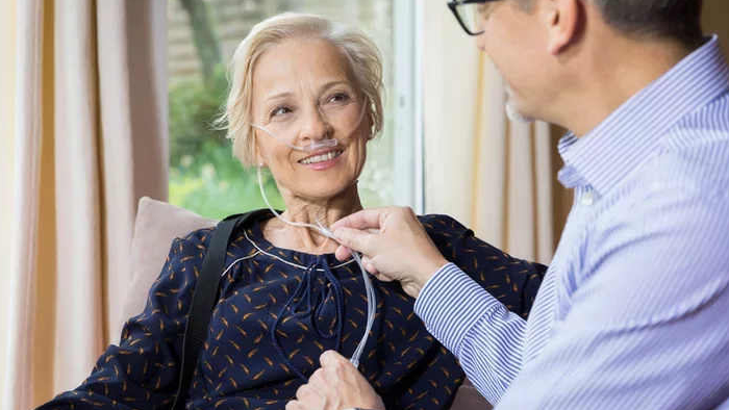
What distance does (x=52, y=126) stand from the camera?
2.39 metres

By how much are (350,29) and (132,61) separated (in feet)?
2.97

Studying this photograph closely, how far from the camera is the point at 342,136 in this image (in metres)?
1.75

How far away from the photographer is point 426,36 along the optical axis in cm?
306

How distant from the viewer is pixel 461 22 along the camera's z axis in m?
1.12

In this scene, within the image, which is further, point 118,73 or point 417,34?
point 417,34

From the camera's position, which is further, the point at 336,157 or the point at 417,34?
the point at 417,34

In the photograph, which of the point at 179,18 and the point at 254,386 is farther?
the point at 179,18

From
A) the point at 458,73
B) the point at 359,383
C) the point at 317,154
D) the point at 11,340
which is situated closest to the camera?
the point at 359,383

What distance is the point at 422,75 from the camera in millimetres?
3319

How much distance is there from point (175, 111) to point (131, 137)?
2.96 feet

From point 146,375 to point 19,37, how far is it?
113cm

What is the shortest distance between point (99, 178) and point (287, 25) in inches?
36.9

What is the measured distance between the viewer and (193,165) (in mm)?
3345

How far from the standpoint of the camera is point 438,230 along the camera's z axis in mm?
1775

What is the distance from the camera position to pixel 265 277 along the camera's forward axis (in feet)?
5.60

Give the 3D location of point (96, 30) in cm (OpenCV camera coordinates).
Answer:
(-76, -50, 240)

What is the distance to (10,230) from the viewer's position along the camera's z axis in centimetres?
240

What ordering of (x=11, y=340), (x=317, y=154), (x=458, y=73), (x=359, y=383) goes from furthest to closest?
(x=458, y=73)
(x=11, y=340)
(x=317, y=154)
(x=359, y=383)

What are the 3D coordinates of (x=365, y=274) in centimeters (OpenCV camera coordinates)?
(0, 13, 161)

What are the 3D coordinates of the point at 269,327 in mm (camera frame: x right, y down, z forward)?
(-184, 236, 1617)

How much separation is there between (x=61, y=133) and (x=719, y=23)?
279 centimetres

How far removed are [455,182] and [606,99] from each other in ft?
6.86
